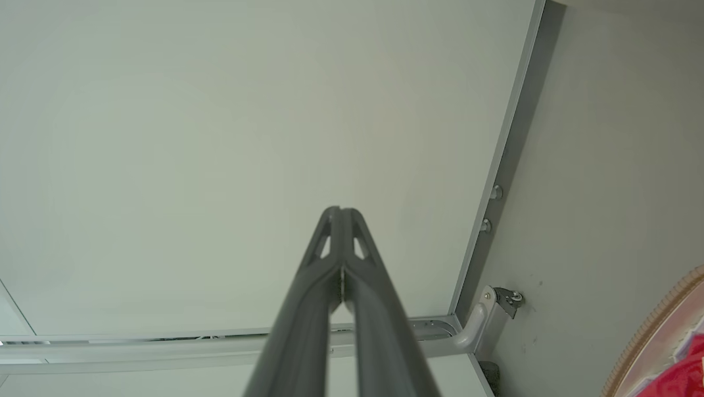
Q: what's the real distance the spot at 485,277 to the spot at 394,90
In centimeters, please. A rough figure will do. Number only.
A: 60
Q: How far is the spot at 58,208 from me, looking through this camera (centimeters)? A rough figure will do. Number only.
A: 63
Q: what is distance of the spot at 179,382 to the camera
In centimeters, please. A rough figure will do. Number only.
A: 72
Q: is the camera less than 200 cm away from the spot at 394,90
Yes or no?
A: yes
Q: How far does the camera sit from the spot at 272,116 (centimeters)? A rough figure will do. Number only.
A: 62
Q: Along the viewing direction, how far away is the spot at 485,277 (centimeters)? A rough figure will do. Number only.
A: 93
